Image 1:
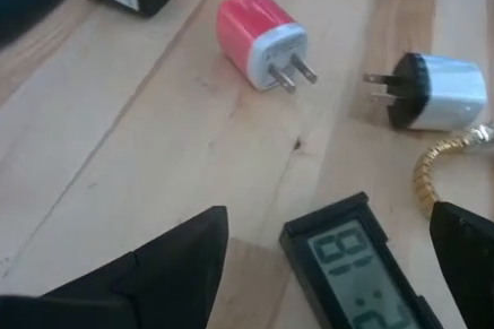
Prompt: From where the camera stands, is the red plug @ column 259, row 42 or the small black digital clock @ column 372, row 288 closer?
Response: the small black digital clock

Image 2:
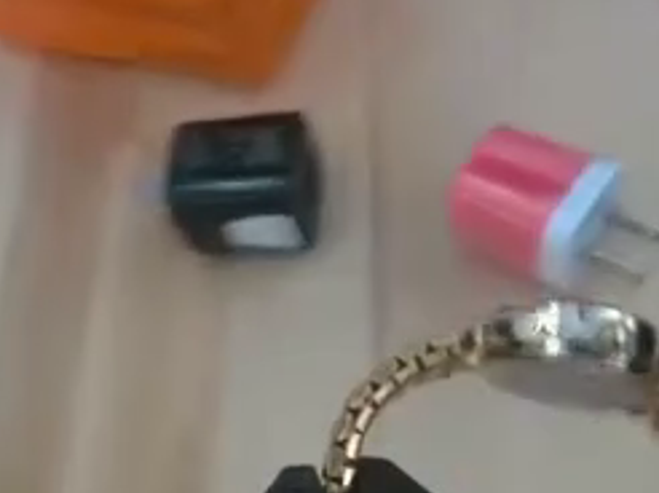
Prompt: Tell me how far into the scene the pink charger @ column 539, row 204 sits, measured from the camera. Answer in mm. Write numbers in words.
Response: two hundred ten millimetres

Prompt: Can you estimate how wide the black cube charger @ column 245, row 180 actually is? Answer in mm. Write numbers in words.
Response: forty-three millimetres

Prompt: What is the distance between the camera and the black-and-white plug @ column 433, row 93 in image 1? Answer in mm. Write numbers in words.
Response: one hundred fifty-seven millimetres

